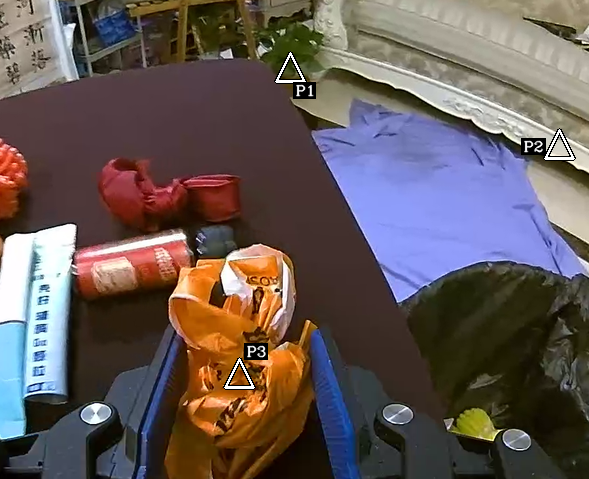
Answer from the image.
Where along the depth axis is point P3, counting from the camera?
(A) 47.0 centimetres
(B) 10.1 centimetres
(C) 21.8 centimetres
B
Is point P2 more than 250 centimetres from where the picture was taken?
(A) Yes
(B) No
B
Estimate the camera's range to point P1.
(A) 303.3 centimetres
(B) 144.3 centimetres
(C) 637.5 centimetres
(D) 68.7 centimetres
B
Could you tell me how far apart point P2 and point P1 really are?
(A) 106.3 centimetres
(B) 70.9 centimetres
A
